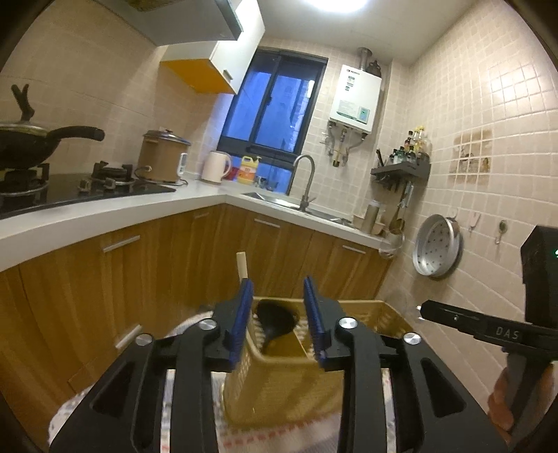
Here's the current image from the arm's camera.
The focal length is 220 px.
Prompt: Is the pale chopstick at (x=242, y=265) more remote from the camera than the tan slotted utensil basket at (x=279, y=383)?
Response: Yes

Prompt: Point (x=386, y=220) is how far from the camera? [inches]
Response: Roughly 49.6 inches

Prompt: Looking at this photo, is point (x=324, y=391) or point (x=292, y=132) farther from where the picture was taken?
Response: Point (x=292, y=132)

Prompt: Estimate the true distance between the pale chopstick at (x=242, y=265) and the tan slotted utensil basket at (x=279, y=383). [inches]
Response: Roughly 3.9 inches

